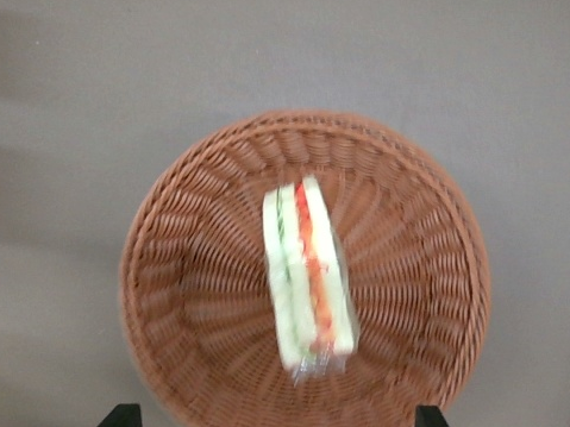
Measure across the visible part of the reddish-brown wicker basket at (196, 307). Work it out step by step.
True span ≈ 28.9 cm
Opposite edges: (120, 291), (489, 291)
Span in pixels = 489 - 120 = 369 px
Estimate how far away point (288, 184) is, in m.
0.390
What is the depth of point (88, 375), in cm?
43.1
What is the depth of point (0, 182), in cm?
40.3
